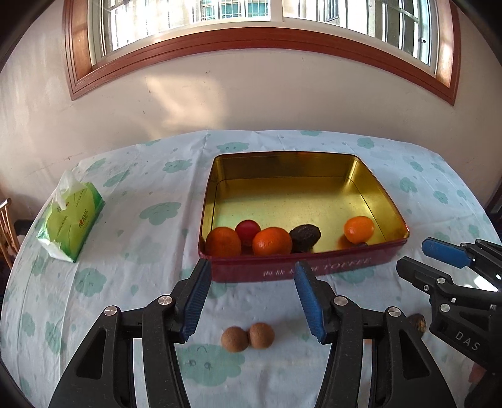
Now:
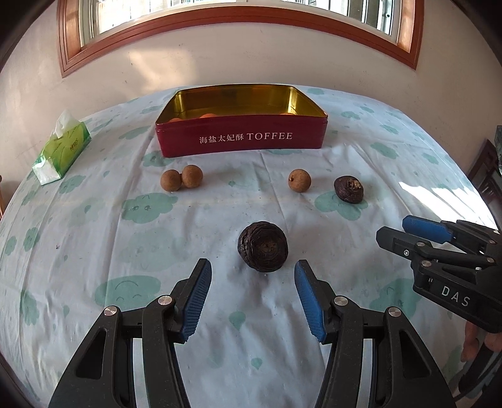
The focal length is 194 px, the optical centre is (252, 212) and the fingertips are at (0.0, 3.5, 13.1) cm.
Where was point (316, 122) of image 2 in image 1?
[396, 244]
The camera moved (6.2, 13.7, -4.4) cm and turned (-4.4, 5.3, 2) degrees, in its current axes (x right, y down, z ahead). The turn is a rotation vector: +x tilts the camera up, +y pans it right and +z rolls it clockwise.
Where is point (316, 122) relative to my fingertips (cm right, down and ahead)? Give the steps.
In image 1: (396, 244)
Lens distortion: too large to triangulate
Estimated depth ≈ 22.8 cm
Right of the camera ≈ 8.5 cm
Down from the camera ≈ -12.0 cm
From the fingertips = (right, down, depth) - fingertips = (8.5, -12.0, 22.8) - (0.0, 3.5, 13.1) = (8.5, -15.5, 9.7) cm
Between the fingers? no
